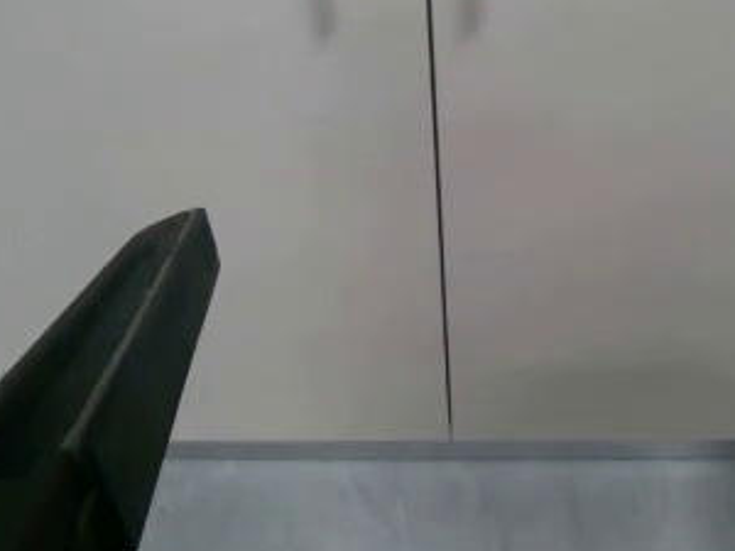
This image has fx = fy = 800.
What distance separates the surface at (648, 334) from the camera in inches? Digits only.
21.0
What distance separates the surface at (344, 292) from the camera in inches? Digits only.
20.7
What distance separates the surface at (86, 209) from the camera in inches? Digits only.
19.6
What distance separates the surface at (219, 383) from the camera in inches? Digits only.
23.7
What distance separates the surface at (292, 407) from the camera in inches? Digits only.
24.2
What distance separates the surface at (694, 246) from the camera in inches? Digits only.
18.7
